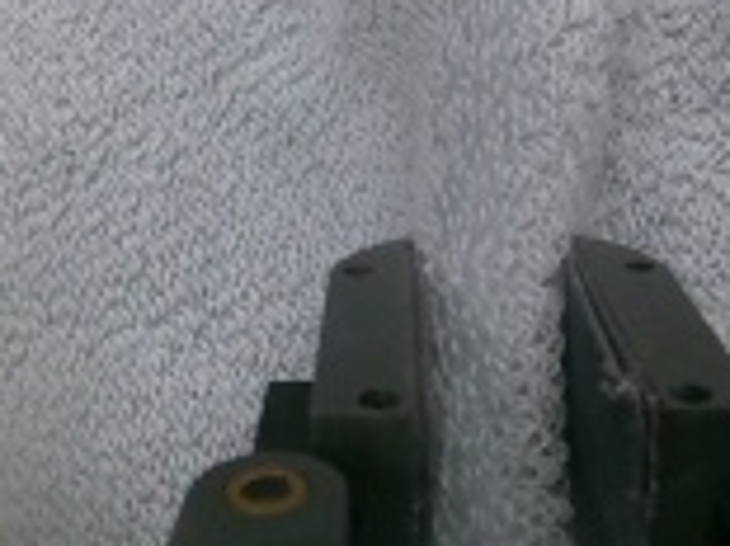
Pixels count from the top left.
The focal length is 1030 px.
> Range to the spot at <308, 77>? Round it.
That's 5 inches.
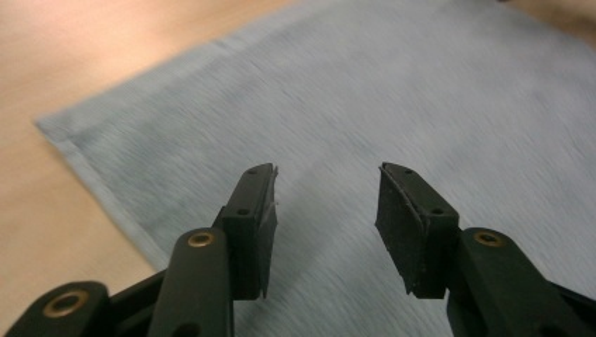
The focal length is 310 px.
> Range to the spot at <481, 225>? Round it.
That's 6 inches.
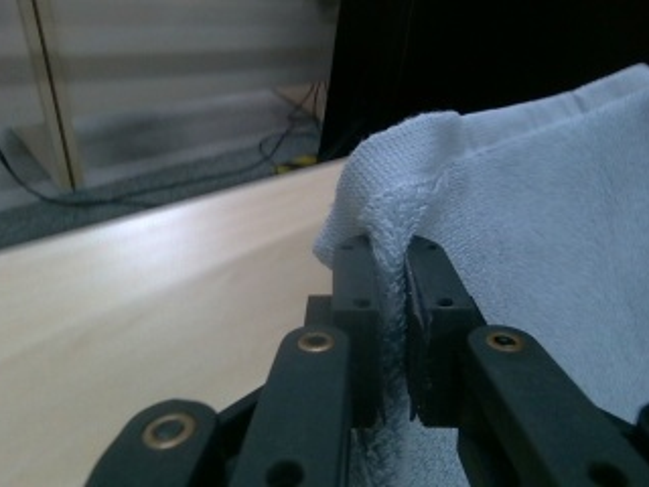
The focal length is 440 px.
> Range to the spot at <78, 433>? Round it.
That's 10 inches.
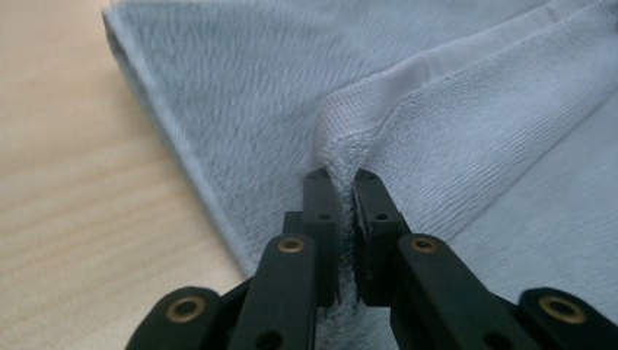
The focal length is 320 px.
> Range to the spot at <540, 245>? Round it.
That's 6 inches.
